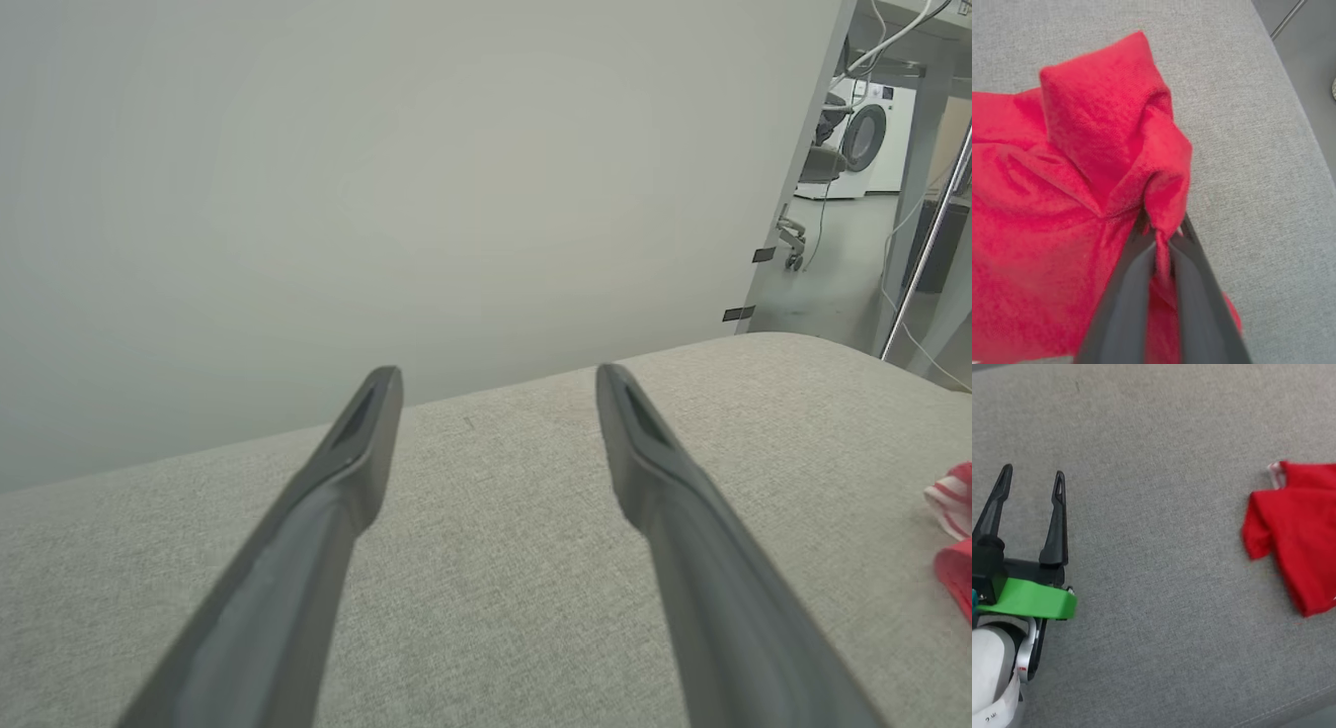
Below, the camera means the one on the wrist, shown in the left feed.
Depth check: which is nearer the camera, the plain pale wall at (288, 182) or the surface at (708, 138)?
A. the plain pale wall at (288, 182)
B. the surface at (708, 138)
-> A
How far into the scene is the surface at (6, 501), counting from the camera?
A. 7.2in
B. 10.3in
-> B
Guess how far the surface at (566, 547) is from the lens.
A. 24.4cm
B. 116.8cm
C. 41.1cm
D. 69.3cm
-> A
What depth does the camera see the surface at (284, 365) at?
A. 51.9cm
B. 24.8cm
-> A
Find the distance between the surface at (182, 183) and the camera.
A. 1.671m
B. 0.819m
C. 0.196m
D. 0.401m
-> D
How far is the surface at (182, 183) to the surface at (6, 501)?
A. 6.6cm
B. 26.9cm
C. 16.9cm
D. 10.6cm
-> B
